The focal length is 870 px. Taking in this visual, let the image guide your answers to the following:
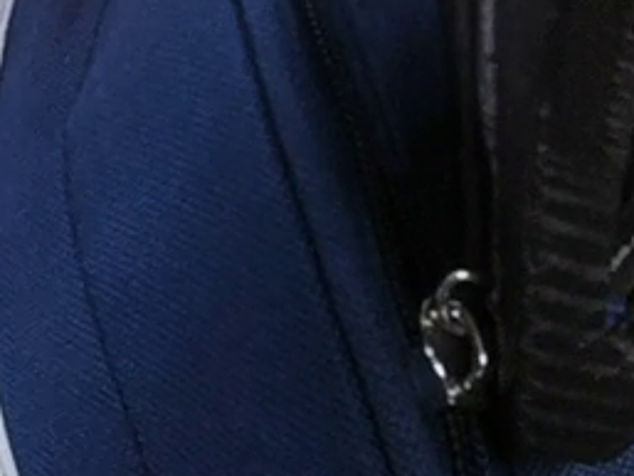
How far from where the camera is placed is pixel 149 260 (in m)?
0.106

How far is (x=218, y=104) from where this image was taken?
0.109 metres

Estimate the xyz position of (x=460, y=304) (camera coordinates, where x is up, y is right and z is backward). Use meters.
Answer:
(-0.007, 0.015, -0.091)

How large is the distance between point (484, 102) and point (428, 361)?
0.028 metres

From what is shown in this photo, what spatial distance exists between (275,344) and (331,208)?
0.66 inches

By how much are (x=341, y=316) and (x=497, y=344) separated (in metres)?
0.017

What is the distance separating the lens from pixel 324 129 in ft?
0.341

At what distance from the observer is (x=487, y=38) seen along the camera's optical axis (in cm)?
8.1

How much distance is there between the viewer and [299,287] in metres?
0.097

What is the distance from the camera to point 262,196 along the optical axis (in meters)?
0.102

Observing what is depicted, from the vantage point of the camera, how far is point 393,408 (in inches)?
3.57

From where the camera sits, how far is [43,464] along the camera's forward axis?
0.104 meters

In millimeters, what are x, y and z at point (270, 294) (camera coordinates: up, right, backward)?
(-6, -5, -98)

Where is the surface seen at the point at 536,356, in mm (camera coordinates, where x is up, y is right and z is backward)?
(-12, 23, -87)

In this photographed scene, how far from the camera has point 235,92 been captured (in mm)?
108
